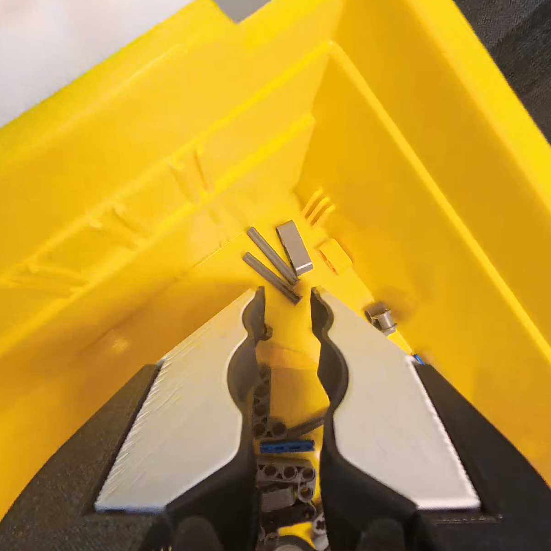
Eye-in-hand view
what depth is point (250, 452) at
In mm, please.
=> Roughly 70mm.
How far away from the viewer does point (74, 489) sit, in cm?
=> Roughly 6.2cm.
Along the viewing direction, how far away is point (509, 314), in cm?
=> Roughly 9.5cm.
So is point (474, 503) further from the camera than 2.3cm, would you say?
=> Yes.
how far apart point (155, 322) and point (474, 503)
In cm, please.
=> Roughly 13.4cm.
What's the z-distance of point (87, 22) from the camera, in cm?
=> Roughly 17.2cm.
